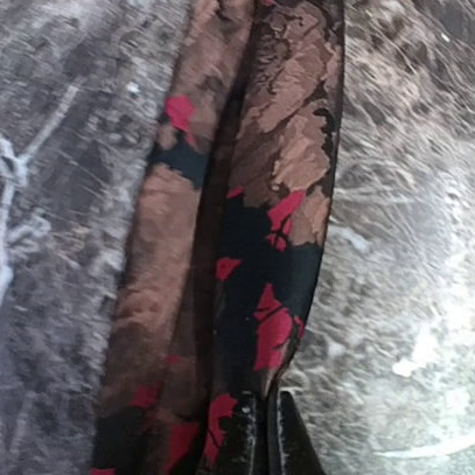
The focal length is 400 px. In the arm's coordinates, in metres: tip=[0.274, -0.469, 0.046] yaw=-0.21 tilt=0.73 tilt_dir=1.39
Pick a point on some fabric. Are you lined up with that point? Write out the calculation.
Fabric: at (226, 241)
Spot straight below the gripper: (269, 389)
Offset right in the image: about -0.013 m
Offset up in the image: about 0.049 m
Image right, in the arm's axes = (cos(yaw), sin(yaw)) = (cos(-0.21), sin(-0.21)) = (0.978, -0.208)
Image up, in the arm's axes = (-sin(yaw), cos(yaw)) = (0.208, 0.978)
Move = offset right * image right + offset up * image up = -0.013 * (0.978, -0.208) + 0.049 * (0.208, 0.978) = (-0.003, 0.051) m
New position = tip + move = (0.274, -0.469) + (-0.003, 0.051) = (0.271, -0.418) m
Length of the move = sqrt((-0.003)^2 + 0.051^2) = 0.051 m
Lined up (within 0.02 m)? 0.051 >= 0.02, so no
